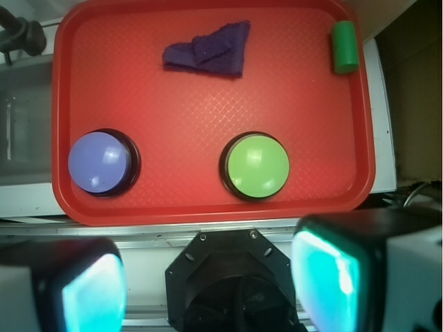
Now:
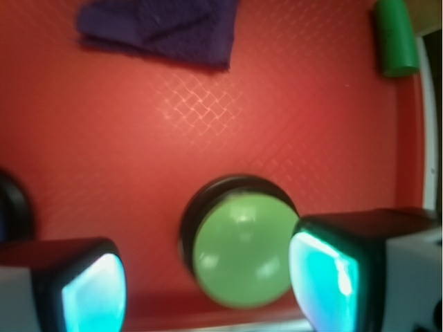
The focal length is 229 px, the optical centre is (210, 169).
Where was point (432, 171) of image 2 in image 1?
[388, 132]
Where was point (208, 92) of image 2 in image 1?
[231, 89]
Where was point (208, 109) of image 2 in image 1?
[232, 98]
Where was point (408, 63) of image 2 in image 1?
[349, 62]
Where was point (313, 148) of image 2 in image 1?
[294, 117]
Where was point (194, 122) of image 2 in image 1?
[224, 105]
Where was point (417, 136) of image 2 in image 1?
[362, 106]
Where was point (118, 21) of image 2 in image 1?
[184, 55]
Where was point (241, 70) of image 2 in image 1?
[249, 76]
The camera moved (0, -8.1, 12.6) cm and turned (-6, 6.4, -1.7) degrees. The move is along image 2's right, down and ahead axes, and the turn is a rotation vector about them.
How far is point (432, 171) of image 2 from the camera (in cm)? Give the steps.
Match in image 1: (388, 132)
Lens distortion: too large to triangulate
Depth by eye ≈ 20.2 cm
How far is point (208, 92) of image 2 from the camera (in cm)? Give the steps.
Match in image 1: (231, 89)
Lens distortion: small
With the camera's turn undone = (231, 89) rotated by (6, -6.4, 1.7) degrees = (209, 62)
Disparity in y = 62 - 92 = -30 px
Pixels from centre = 62 - 169 = -107 px
Depth = (focal length × move down - pixels from centre × move ahead) / disparity = (229 × (-8.1) - (-107) × 12.6) / (-30) = (-1854.9 - (-1348.2)) / (-30) = -506.7 / (-30) = 16.9 cm
